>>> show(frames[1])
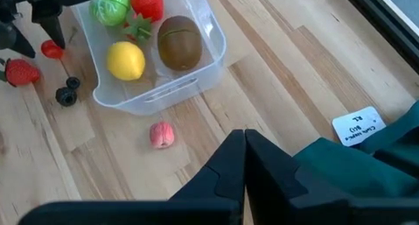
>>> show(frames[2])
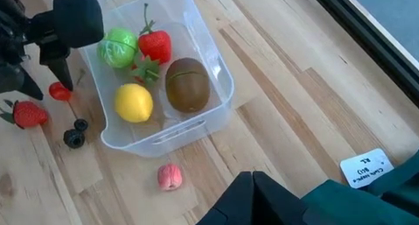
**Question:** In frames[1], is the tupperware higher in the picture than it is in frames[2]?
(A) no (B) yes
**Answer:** (B)

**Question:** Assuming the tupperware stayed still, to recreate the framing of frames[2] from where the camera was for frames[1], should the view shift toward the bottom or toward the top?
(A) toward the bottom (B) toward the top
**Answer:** (B)

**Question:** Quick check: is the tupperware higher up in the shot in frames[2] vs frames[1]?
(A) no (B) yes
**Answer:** (A)

